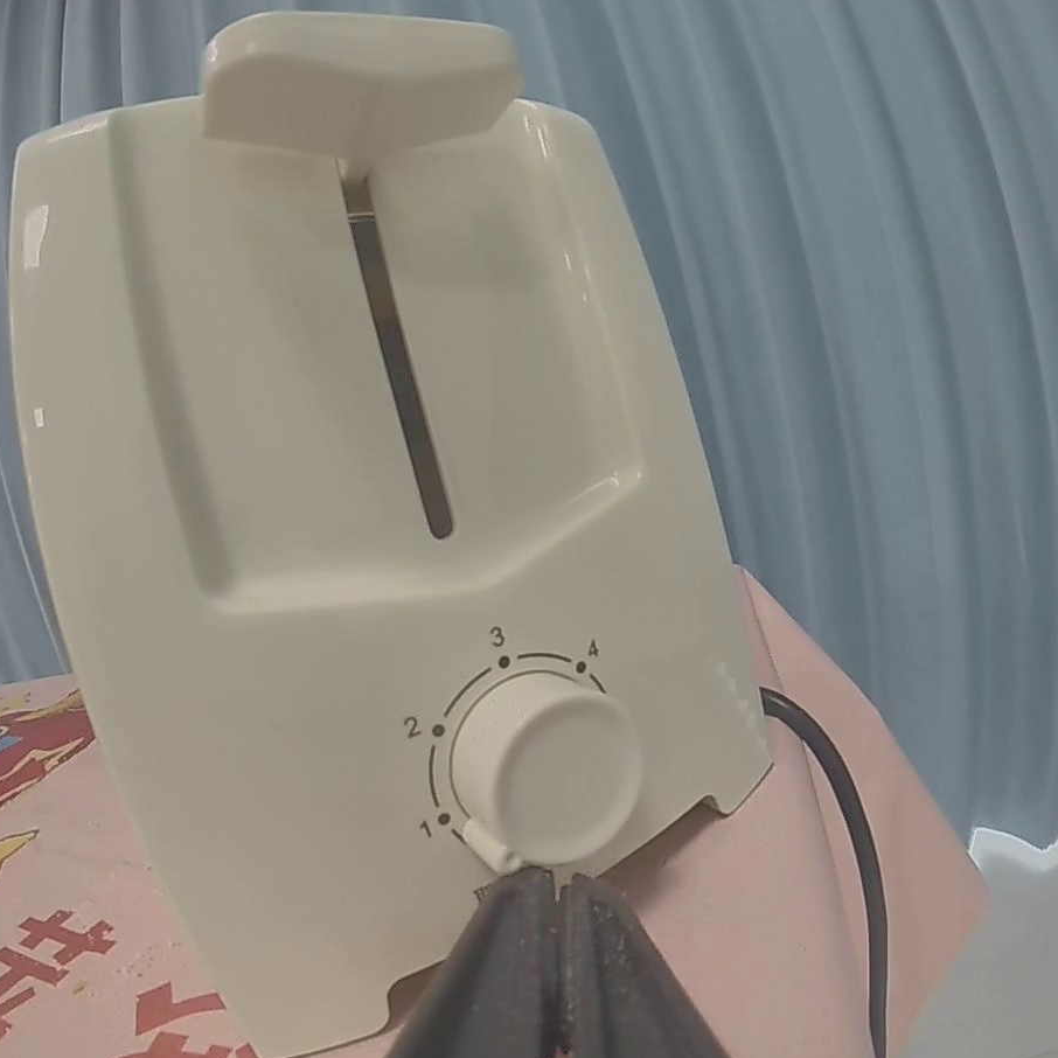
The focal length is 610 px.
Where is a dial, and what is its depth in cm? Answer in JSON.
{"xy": [534, 770], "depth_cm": 8.5}
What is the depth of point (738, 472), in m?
0.830
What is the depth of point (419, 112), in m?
0.075
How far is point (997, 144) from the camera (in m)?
0.507
